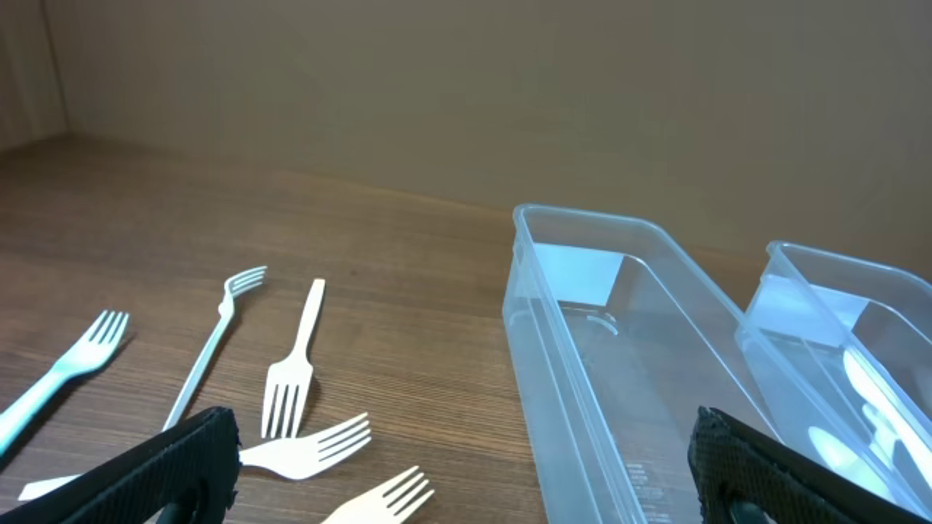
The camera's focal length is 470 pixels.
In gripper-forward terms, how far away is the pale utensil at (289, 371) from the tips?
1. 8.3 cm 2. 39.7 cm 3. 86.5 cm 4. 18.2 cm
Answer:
4.
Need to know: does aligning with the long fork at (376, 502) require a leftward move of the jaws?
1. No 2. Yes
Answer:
2.
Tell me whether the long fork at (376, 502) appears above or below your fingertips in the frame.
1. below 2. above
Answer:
1.
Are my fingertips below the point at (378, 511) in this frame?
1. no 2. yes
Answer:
1.
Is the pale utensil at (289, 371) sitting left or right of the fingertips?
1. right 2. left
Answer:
2.
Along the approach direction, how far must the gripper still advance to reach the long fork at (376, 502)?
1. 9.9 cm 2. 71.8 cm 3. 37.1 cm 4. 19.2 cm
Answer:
1.
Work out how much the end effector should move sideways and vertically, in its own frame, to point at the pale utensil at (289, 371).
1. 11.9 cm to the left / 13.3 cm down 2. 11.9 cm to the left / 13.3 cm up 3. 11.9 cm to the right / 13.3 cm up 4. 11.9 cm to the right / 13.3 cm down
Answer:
1.
